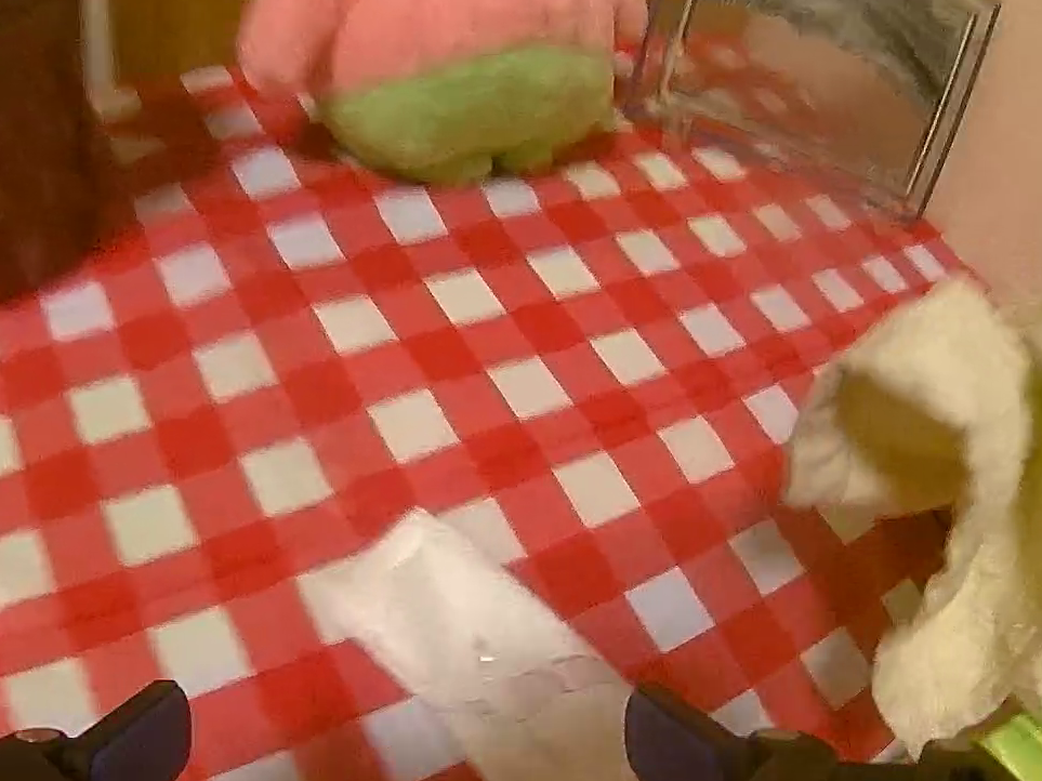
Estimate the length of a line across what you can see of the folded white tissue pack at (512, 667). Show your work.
Actual size ≈ 5.2 cm
Edges: (448, 732), (562, 619)
Size in pixels = sqrt((562 - 448)^2 + (732 - 619)^2) = 161 px
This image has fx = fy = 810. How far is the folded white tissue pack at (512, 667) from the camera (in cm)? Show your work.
Distance from the camera = focal length * actual size / size in pixels = 810 * 5.2 / 161 = 26.2 cm
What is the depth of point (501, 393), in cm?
33.2
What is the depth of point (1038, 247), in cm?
40.5
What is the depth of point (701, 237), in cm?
40.6
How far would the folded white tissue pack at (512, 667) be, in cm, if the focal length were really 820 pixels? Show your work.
Distance from the camera = focal length * actual size / size in pixels = 820 * 5.2 / 161 = 26.5 cm
